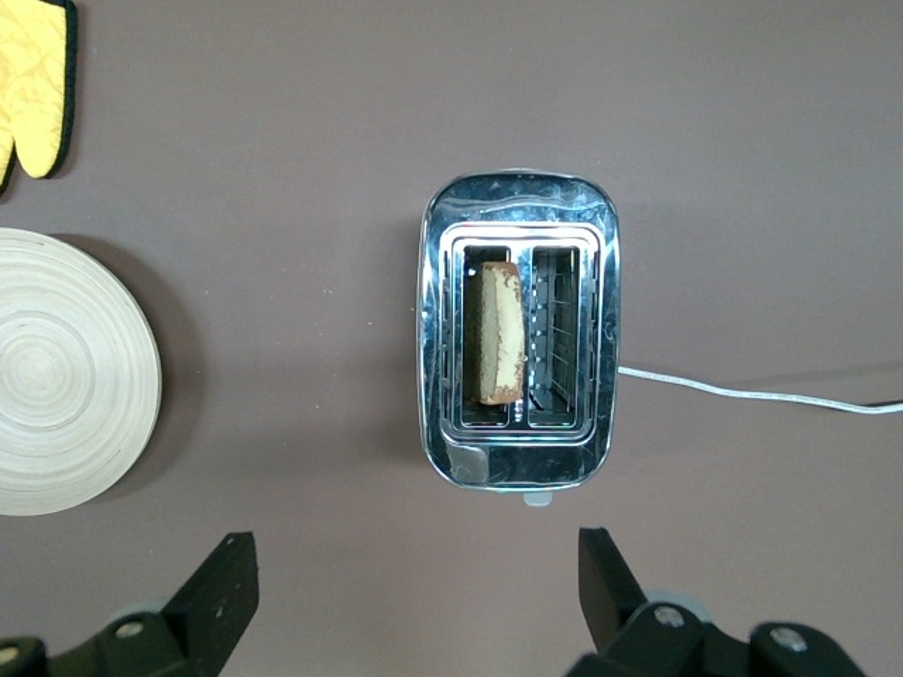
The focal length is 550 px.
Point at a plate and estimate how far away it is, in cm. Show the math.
Location: (79, 358)
Endpoints: (81, 251), (81, 502)
Apparent size = 502 - 251 = 251 px
True size: about 27.1 cm
Distance = focal length * true size / apparent size = 550 * 27.1 / 251 = 59.4 cm
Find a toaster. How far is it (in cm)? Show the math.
Location: (541, 443)
Endpoints: (519, 169), (519, 491)
Apparent size = 491 - 169 = 322 px
True size: about 24.9 cm
Distance = focal length * true size / apparent size = 550 * 24.9 / 322 = 42.5 cm
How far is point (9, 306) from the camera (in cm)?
57.7
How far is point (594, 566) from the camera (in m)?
0.132
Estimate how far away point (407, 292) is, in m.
0.589
